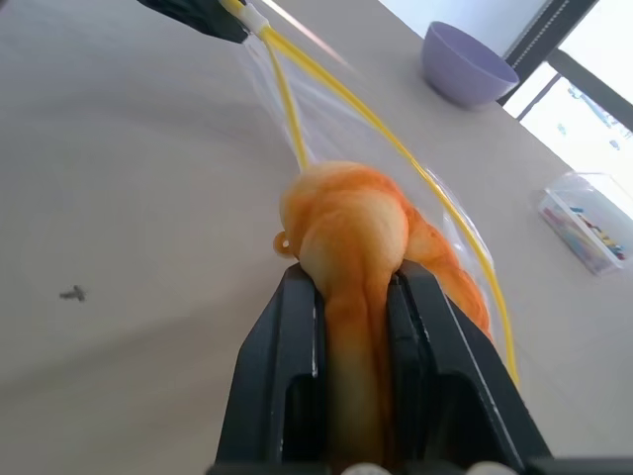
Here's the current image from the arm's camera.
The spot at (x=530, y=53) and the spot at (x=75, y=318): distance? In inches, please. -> around 36.8 inches
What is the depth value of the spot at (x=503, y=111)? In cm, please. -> around 61.4 centimeters
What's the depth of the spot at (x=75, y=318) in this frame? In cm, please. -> around 14.6 centimeters
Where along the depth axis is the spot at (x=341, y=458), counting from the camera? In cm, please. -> around 6.1 centimeters
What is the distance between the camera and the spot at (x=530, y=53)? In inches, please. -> around 31.0 inches
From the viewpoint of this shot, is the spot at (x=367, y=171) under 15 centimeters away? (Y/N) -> Y
